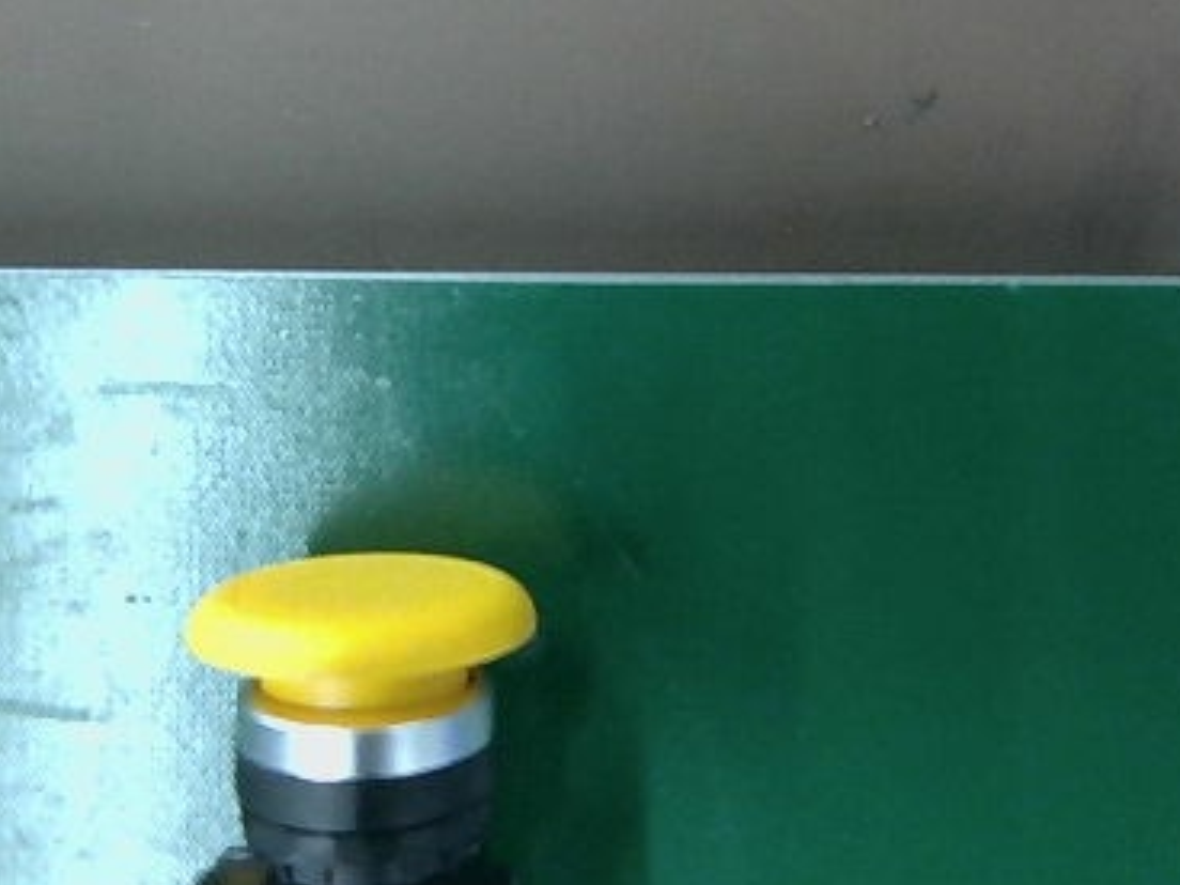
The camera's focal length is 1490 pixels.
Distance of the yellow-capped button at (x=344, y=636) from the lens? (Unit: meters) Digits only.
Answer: 0.169
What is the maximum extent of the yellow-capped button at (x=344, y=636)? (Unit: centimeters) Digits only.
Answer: 4.0
